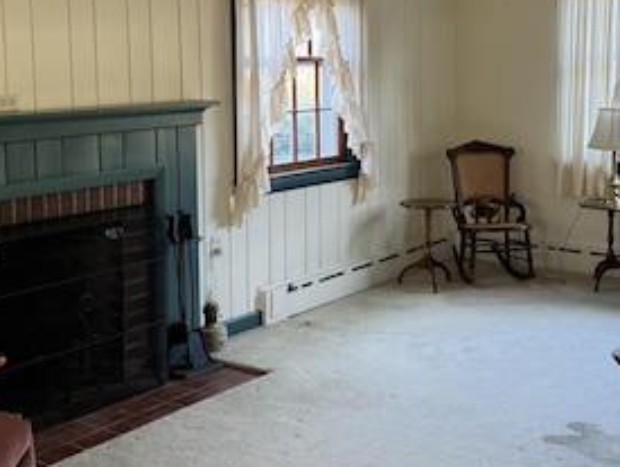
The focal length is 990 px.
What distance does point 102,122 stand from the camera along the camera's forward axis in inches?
177

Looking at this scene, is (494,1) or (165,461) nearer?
(165,461)

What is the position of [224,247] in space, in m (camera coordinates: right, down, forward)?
(-0.45, 0.06, 5.39)

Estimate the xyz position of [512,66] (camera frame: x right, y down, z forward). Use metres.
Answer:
(1.42, -1.16, 6.74)

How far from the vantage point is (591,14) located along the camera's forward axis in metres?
6.23

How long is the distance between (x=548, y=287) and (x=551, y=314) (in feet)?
2.11

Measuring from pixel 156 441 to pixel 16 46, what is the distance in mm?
1735

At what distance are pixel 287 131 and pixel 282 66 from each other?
499 millimetres

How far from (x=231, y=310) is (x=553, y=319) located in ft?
5.97

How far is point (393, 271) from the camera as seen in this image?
6695mm

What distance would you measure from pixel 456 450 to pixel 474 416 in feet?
1.21

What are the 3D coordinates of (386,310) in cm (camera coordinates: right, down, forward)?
(46, 45, 595)

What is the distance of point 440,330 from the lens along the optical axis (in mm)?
5500

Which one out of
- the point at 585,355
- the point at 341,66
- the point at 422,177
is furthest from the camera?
the point at 422,177

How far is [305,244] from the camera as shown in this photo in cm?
592

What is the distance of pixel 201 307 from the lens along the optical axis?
5209 millimetres

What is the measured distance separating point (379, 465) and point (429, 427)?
16.5 inches

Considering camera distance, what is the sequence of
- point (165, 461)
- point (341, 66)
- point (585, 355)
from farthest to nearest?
point (341, 66) → point (585, 355) → point (165, 461)

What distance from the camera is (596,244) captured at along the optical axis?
6595 mm

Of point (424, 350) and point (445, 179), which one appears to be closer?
point (424, 350)

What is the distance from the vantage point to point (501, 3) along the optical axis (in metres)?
6.71

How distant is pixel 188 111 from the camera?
4.88m

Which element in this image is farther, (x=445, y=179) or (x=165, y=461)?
(x=445, y=179)
